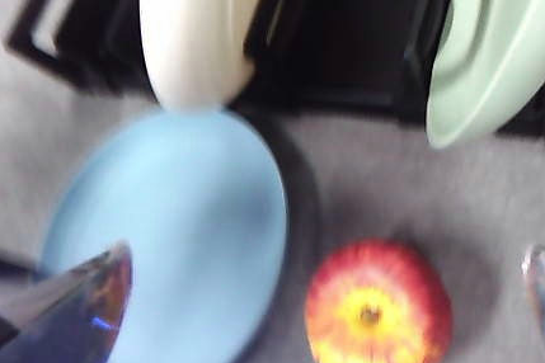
The apple stays put; if you carried the plate at (172, 254) there, would you move it right or left across the image?
Options: left | right
right
The plate at (172, 254) stays put; to reach it, must the apple move farther from the camera or closer to it?
Options: closer | farther
farther
